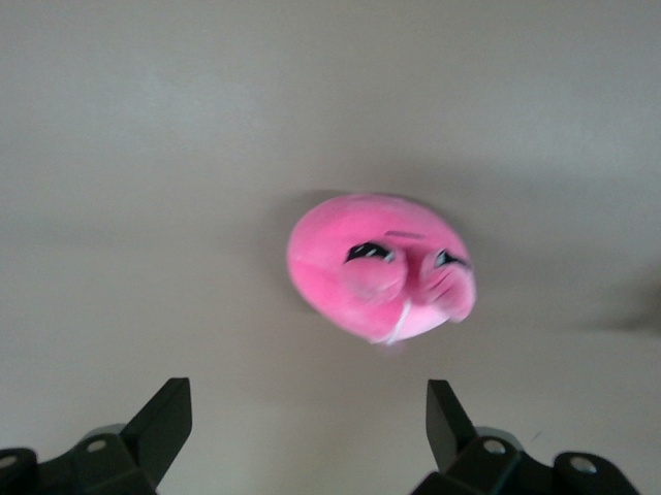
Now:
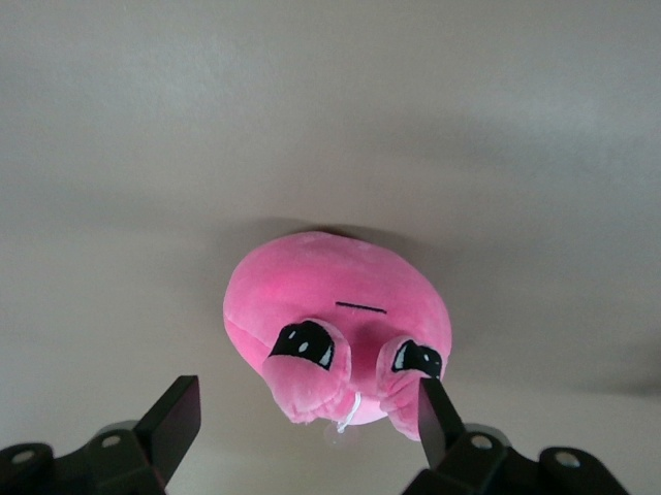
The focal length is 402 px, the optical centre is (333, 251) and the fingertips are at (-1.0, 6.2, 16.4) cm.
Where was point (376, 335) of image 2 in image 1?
[418, 253]
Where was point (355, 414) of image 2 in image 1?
[403, 326]
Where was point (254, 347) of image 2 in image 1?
[321, 276]
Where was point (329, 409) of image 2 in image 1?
[394, 292]
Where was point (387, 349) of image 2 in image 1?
[429, 257]
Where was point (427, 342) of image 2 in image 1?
[456, 256]
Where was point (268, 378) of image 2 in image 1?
[345, 277]
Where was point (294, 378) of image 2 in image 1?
[368, 268]
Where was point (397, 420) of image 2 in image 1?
[439, 309]
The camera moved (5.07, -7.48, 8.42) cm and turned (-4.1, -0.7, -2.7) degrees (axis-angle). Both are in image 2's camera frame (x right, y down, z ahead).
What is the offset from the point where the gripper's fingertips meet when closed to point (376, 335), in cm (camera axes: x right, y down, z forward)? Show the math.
Match in image 1: (418, 253)
Lens distortion: small
Without the rotation = (418, 253) rotated by (4.1, 0.7, 2.7) degrees = (424, 228)
Shift in y = 228 - 335 = -107 px
Pixels from centre = 228 - 251 = -23 px
Depth = (focal length * move down - pixels from centre * move ahead) / shift = (402 * (-7.48) - (-23) * 8.42) / (-107) = (-3006.96 - (-193.66)) / (-107) = -2813.3 / (-107) = 26.3 cm
Right of the camera = (x - centre x) * depth / focal length = (376 - 333) * 26.3 / 402 = 2.8 cm
Down from the camera = (y - centre y) * depth / focal length = (335 - 251) * 26.3 / 402 = 5.5 cm
From the fingertips = (right, down, depth) - fingertips = (2.8, 5.5, 26.3) - (-1.0, 6.2, 16.4) = (3.8, -0.7, 9.9) cm
Between the fingers? no
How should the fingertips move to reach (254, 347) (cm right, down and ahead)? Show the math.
Match in image 1: (321, 276)
Lens distortion: small
Without the rotation = (321, 276) rotated by (4.1, 0.7, 2.7) degrees = (325, 247)
Shift in y = 247 - 347 = -100 px
Pixels from centre = 247 - 251 = -4 px
Depth = (focal length * move down - pixels from centre * move ahead) / shift = (402 * (-7.48) - (-4) * 8.42) / (-100) = (-3006.96 - (-33.68)) / (-100) = -2973.28 / (-100) = 29.7 cm
Right of the camera = (x - centre x) * depth / focal length = (254 - 333) * 29.7 / 402 = -5.8 cm
Down from the camera = (y - centre y) * depth / focal length = (347 - 251) * 29.7 / 402 = 7.1 cm
From the fingertips = (right, down, depth) - fingertips = (-5.8, 7.1, 29.7) - (-1.0, 6.2, 16.4) = (-4.8, 0.9, 13.3) cm
Between the fingers? no
